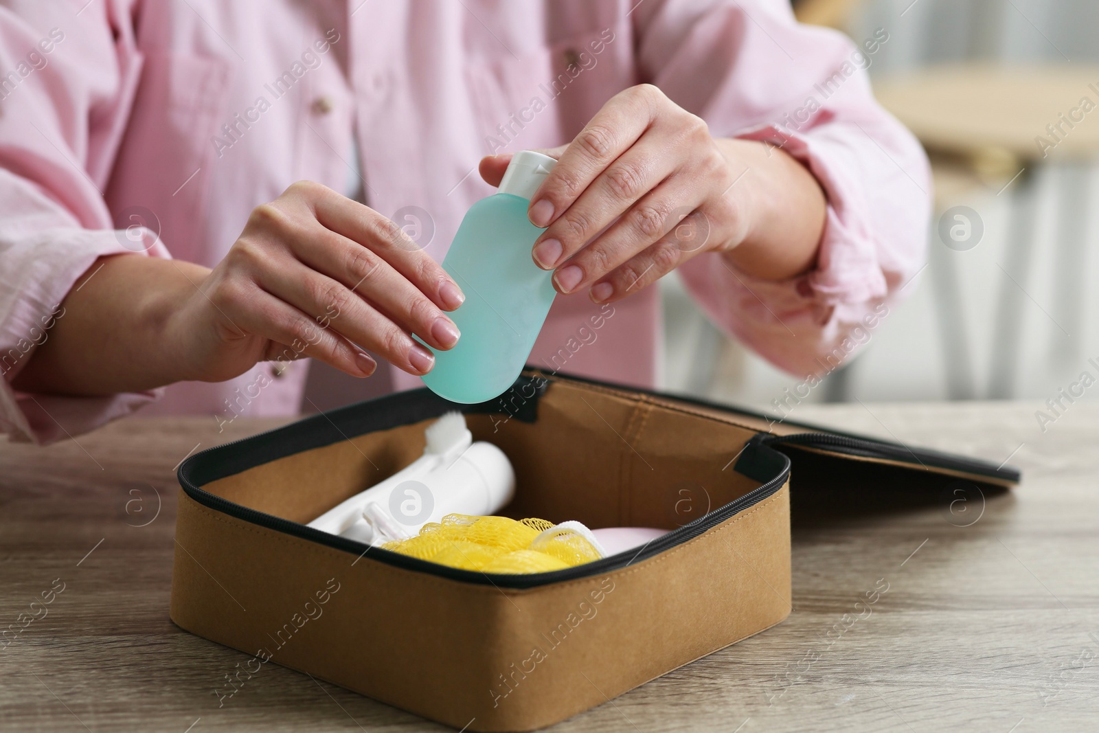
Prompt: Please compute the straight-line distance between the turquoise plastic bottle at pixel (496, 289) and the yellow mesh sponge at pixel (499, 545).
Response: around 128 mm

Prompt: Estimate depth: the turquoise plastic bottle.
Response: around 719 mm

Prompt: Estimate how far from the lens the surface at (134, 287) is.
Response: around 850 mm

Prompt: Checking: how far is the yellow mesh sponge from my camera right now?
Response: around 707 mm

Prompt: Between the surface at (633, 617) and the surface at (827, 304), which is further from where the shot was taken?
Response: the surface at (827, 304)

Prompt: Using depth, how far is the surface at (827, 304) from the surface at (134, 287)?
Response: around 474 mm

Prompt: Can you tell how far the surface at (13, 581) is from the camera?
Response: around 794 mm

